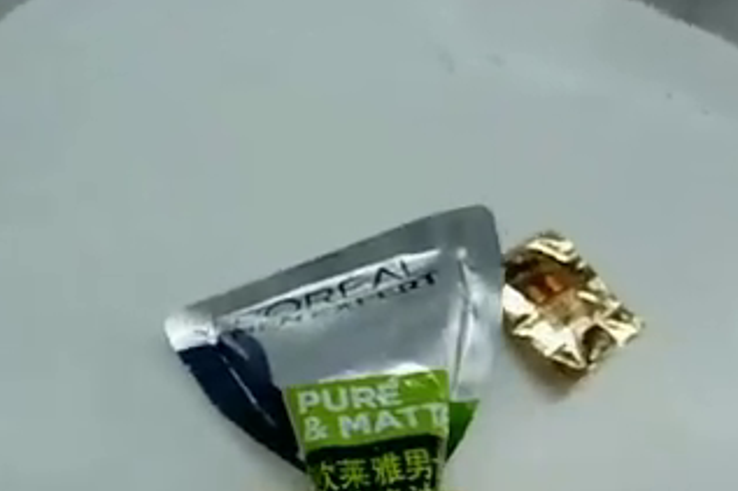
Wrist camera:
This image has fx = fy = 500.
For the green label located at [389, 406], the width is 1.4 centimeters.
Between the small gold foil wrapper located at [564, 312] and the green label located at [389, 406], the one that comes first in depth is the green label.
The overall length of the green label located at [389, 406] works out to 3.5 centimeters.
